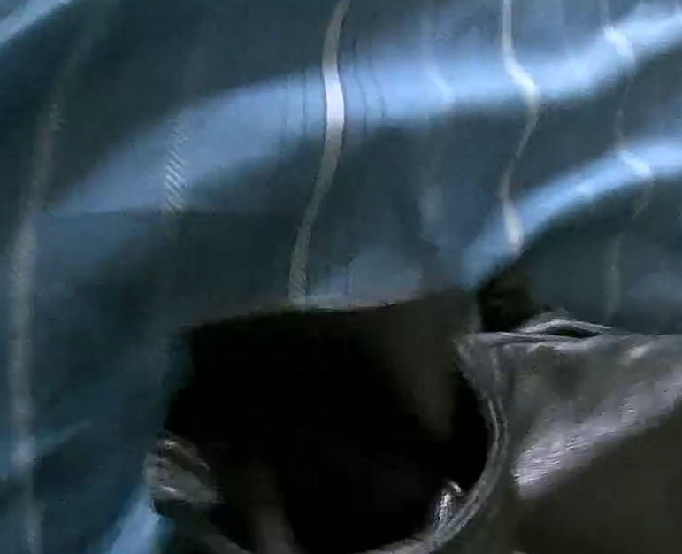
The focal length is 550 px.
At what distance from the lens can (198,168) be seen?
4.93 inches

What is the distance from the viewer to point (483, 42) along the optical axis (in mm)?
183

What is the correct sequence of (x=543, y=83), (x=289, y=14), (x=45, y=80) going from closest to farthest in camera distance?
(x=45, y=80) → (x=289, y=14) → (x=543, y=83)

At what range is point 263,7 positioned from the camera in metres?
0.14

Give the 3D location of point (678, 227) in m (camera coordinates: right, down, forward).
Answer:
(0.168, -0.030, 0.233)

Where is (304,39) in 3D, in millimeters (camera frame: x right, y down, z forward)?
(-11, -69, 146)

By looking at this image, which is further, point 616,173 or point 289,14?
point 616,173

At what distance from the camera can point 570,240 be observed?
0.19 metres

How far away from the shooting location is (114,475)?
117 millimetres

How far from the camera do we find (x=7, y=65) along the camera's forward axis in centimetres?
10.2

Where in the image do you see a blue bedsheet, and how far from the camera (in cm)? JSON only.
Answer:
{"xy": [288, 73], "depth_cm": 14.3}

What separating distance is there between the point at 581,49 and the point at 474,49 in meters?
0.07

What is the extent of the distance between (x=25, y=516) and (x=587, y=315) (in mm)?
202

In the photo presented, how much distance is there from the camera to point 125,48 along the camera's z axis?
12.0 cm

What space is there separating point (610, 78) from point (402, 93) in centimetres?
12.5

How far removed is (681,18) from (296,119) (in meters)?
0.28

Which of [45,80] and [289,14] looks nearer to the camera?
[45,80]

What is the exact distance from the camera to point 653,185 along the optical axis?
22.4cm
